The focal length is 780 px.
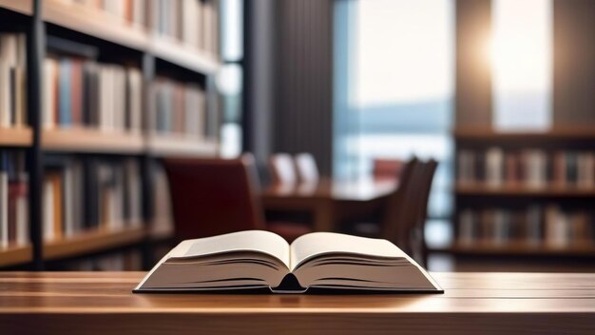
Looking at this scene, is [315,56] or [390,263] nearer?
[390,263]

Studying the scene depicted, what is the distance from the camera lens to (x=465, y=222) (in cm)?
613

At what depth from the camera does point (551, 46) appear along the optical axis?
7691 millimetres

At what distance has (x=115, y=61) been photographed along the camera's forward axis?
140 inches

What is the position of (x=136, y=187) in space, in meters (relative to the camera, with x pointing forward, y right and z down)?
(3.57, -0.74, 0.09)

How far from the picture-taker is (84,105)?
3055mm

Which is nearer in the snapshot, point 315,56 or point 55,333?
point 55,333

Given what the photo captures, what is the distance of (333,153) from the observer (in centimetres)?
793

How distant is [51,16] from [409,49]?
6601 millimetres

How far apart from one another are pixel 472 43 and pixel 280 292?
22.2 feet

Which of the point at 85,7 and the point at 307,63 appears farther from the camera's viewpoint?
the point at 307,63

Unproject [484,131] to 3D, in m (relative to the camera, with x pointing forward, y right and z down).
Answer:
(6.09, 1.46, -0.28)

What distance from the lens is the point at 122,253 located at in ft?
11.5

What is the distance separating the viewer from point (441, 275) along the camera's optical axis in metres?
1.46

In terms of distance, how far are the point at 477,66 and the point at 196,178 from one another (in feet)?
17.1

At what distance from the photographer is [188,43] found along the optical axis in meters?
4.22

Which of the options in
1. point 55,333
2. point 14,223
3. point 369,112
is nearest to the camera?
point 55,333

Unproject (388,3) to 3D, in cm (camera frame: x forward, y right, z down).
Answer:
(887, 104, -187)

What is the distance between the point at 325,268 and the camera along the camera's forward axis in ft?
4.05

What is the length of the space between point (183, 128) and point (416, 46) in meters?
5.14

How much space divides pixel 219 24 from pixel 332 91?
3229 millimetres

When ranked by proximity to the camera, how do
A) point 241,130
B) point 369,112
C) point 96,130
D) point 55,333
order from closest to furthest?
point 55,333 → point 96,130 → point 241,130 → point 369,112

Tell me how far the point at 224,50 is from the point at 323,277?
622 cm
